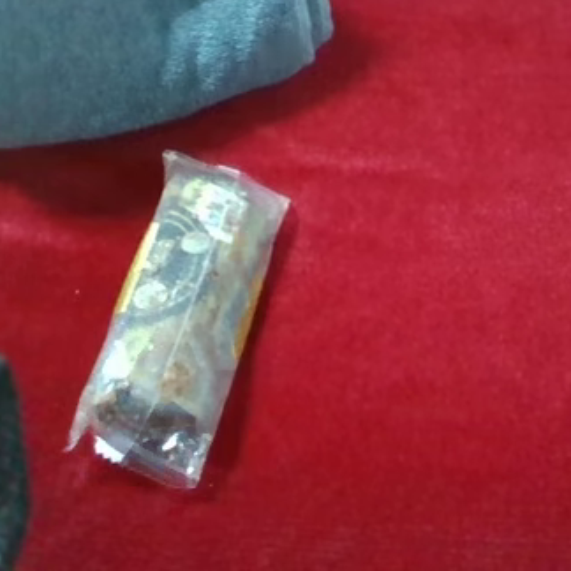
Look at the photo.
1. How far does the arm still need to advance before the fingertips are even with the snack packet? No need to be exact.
25 cm
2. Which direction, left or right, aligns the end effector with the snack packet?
Left
